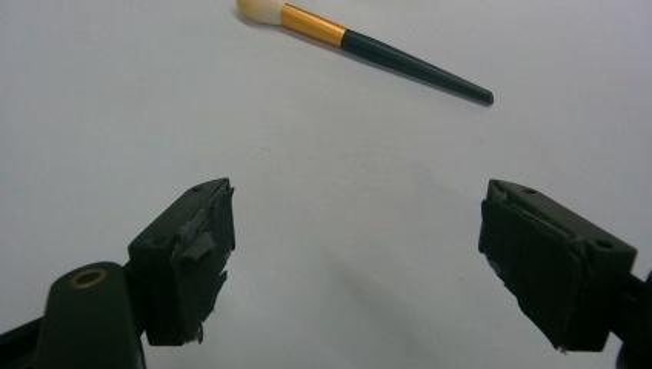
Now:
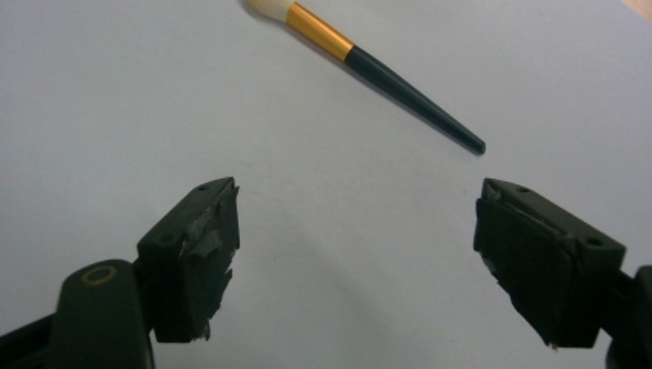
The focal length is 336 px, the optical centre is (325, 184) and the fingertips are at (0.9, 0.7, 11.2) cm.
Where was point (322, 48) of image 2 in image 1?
[318, 39]
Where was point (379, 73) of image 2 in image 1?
[375, 49]
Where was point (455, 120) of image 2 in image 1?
[458, 77]
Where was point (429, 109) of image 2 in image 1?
[431, 72]
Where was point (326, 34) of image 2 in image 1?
[320, 25]
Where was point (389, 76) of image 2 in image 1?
[386, 49]
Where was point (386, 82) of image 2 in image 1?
[384, 56]
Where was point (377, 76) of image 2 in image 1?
[374, 52]
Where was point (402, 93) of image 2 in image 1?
[401, 63]
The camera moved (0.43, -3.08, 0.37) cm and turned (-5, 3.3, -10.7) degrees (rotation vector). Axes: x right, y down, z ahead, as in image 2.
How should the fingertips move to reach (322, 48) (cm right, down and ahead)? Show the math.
Match in image 1: (318, 39)
Lens distortion: small
Corrected for the turn = (318, 39) rotated by (5, -3.3, 10.7) degrees = (329, 2)
Disparity in y = 2 − 48 = -46 px
Pixels from centre = 2 − 184 = -182 px
Depth = (focal length × move down − pixels from centre × move ahead) / disparity = (336 × (-3.08) − (-182) × 0.37) / (-46) = (-1034.88 − (-67.34)) / (-46) = -967.54 / (-46) = 21.0 cm
Right of the camera = (x − centre x) × depth / focal length = (322 − 325) × 21.0 / 336 = -0.2 cm
Down from the camera = (y − centre y) × depth / focal length = (48 − 184) × 21.0 / 336 = -8.5 cm
Offset = (right, down, depth) − fingertips = (-0.2, -8.5, 21.0) − (0.9, 0.7, 11.2) = (-1.1, -9.2, 9.8) cm
Between the fingers? no
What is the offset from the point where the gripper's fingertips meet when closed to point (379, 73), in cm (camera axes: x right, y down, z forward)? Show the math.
Match in image 1: (375, 49)
Lens distortion: small
Corrected for the turn = (375, 49) rotated by (5, -3.3, 10.7) degrees = (385, 26)
Disparity in y = 26 − 73 = -47 px
Pixels from centre = 26 − 184 = -158 px
Depth = (focal length × move down − pixels from centre × move ahead) / disparity = (336 × (-3.08) − (-158) × 0.37) / (-47) = (-1034.88 − (-58.46)) / (-47) = -976.42 / (-47) = 20.8 cm
Right of the camera = (x − centre x) × depth / focal length = (379 − 325) × 20.8 / 336 = 3.3 cm
Down from the camera = (y − centre y) × depth / focal length = (73 − 184) × 20.8 / 336 = -6.9 cm
Offset = (right, down, depth) − fingertips = (3.3, -6.9, 20.8) − (0.9, 0.7, 11.2) = (2.4, -7.6, 9.6) cm
Between the fingers? no
